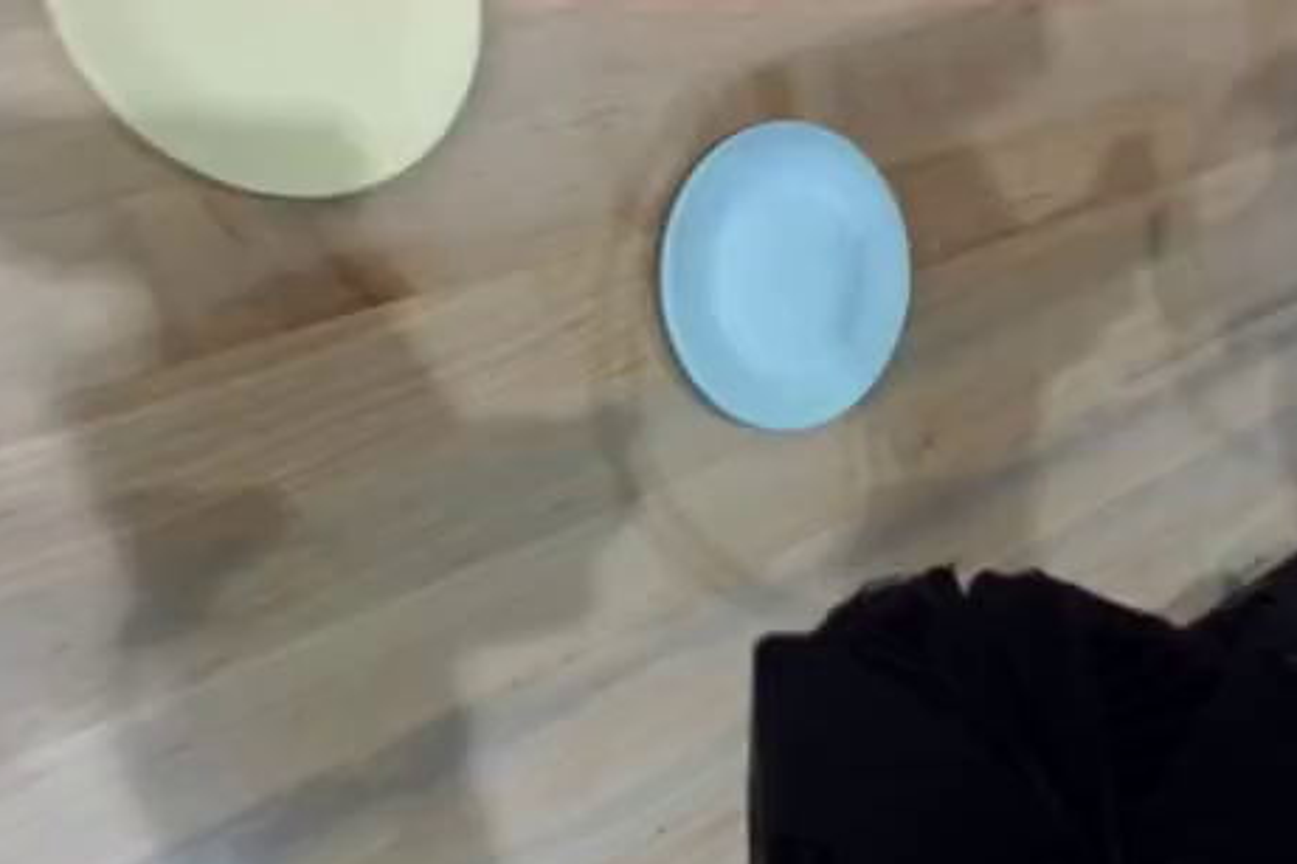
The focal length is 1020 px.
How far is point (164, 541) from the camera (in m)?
0.30
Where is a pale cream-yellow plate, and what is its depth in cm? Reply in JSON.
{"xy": [263, 83], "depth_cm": 29.2}
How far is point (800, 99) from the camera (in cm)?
39.0
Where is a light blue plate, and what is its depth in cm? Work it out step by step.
Location: (786, 271)
Edges: (784, 122), (784, 429)
Apparent size = 429 - 122 = 307 px
Physical size ≈ 11.4 cm
Depth = focal length * physical size / apparent size = 1020 * 11.4 / 307 = 37.9 cm
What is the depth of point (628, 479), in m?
0.38
